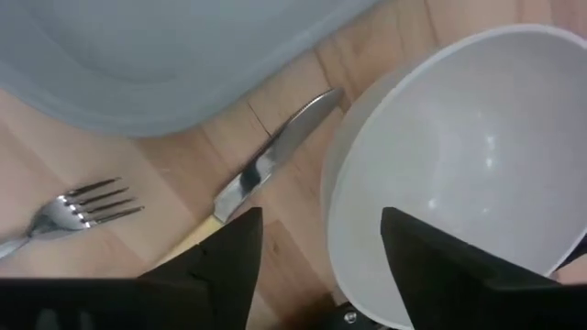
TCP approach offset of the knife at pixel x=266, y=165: 74 millimeters
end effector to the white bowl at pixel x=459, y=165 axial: 87 millimeters
